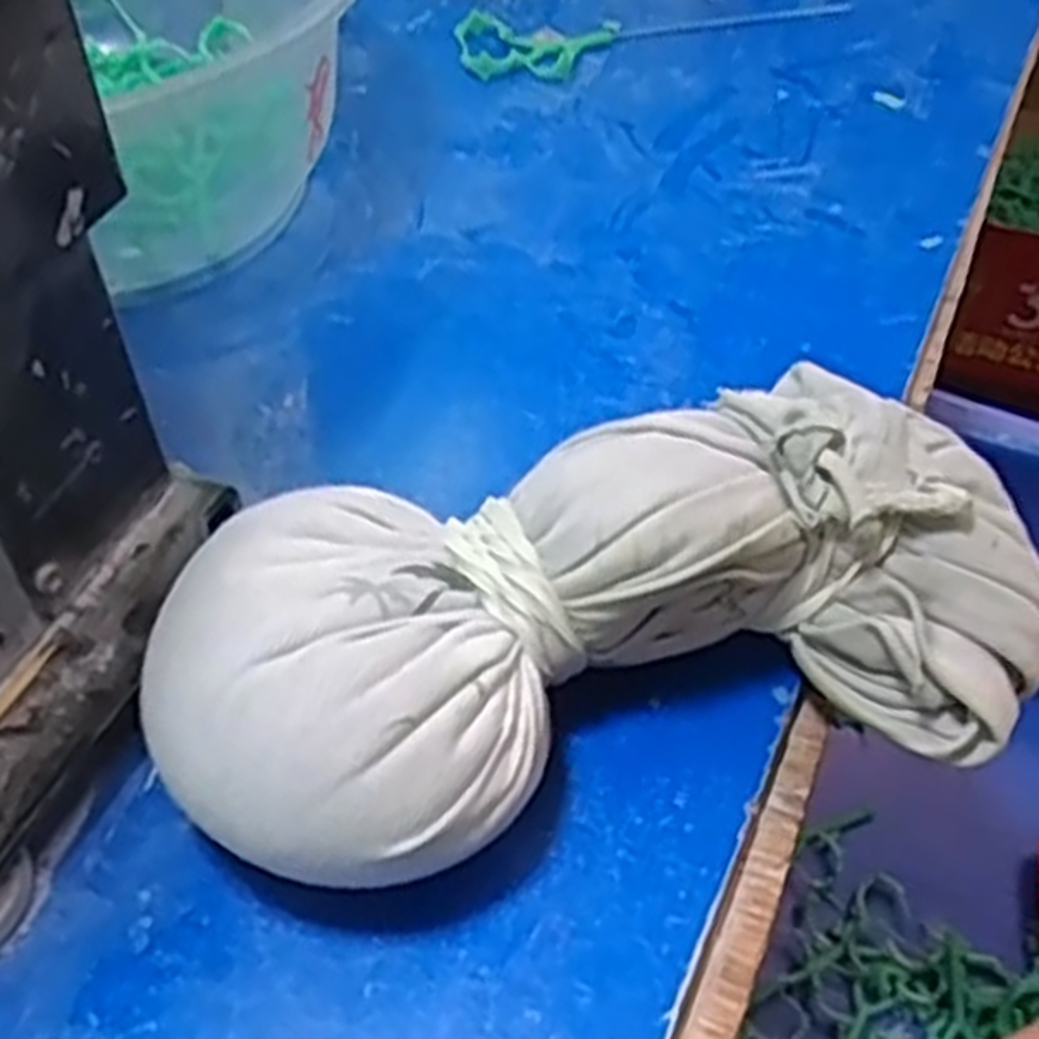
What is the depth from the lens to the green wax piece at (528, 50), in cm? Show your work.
Edge pixels: (454, 28), (613, 43)
Physical size across the line of sight ≈ 4.2 cm
Size in the image = √((613 − 454)² + (43 − 28)²) = 160 px
Focal length ≈ 1260 px
Depth = focal length × physical size / size in the image = 1260 × 4.2 / 160 = 33.1 cm
